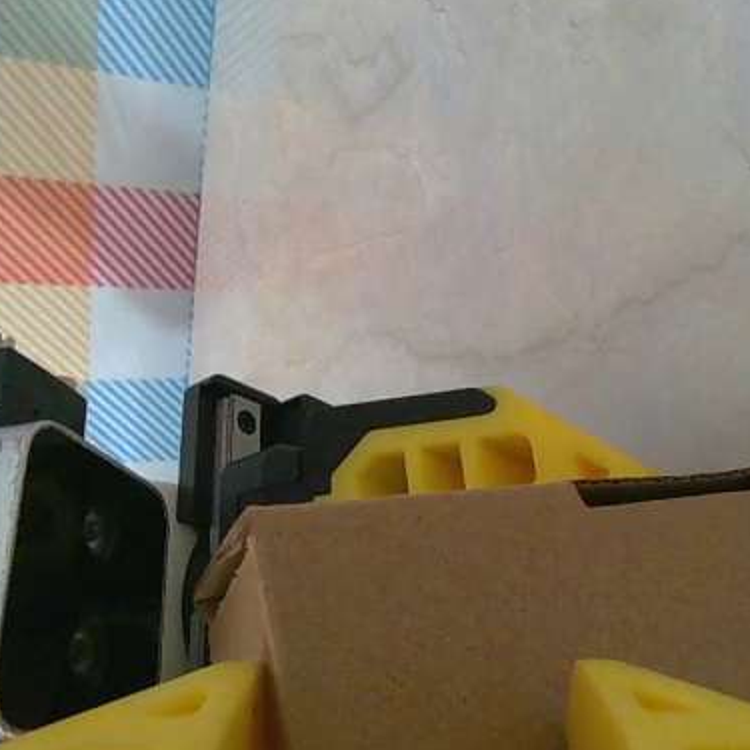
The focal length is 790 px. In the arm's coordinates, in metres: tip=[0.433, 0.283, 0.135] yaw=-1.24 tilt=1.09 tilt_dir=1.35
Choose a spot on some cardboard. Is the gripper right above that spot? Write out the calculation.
Cardboard: pixel (421, 629)
Going straight down, the gripper lands at: (421, 703)
Offset right in the image ~ -0.003 m
Offset up in the image ~ 0.007 m
Image right, in the arm's axes = (cos(yaw), sin(yaw)) = (cos(-1.24), sin(-1.24)) = (0.325, -0.946)
Image up, in the arm's axes = (-sin(yaw), cos(yaw)) = (0.946, 0.325)
Move = offset right * image right + offset up * image up = -0.003 * (0.325, -0.946) + 0.007 * (0.946, 0.325) = (0.006, 0.005) m
New position = tip + move = (0.433, 0.283) + (0.006, 0.005) = (0.439, 0.288) m
Distance to move = sqrt(0.006**2 + 0.005**2) = 0.008 m
Lined up (within 0.02 m)? 0.008 < 0.02, so yes
